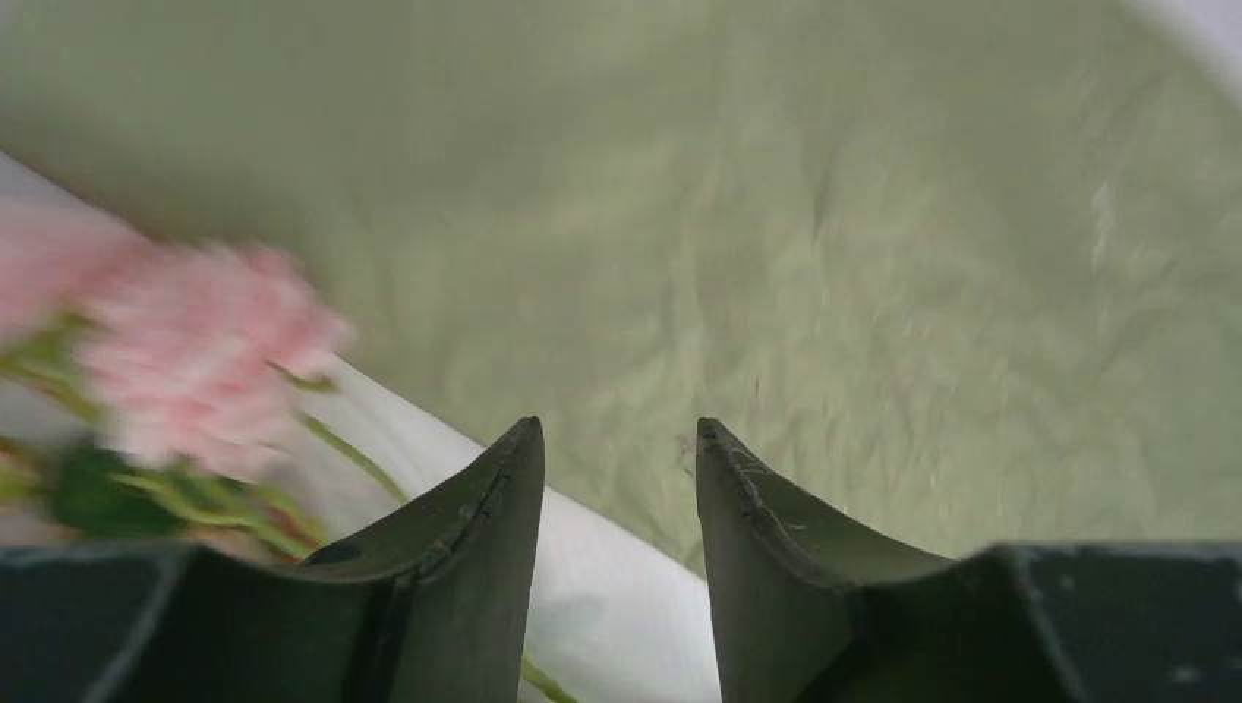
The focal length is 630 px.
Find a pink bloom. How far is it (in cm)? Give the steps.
Pixel: (213, 318)
Edge pixels: (144, 464), (254, 249)
Size in the image = sqrt((254 - 144)^2 + (464 - 249)^2) = 242 px
True size ≈ 7.3 cm
Depth = focal length * true size / size in the image = 630 * 7.3 / 242 = 19.0 cm
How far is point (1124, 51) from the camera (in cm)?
22.8
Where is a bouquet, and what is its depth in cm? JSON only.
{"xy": [175, 337], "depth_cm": 17.4}
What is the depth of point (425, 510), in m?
0.090
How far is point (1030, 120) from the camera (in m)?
0.231
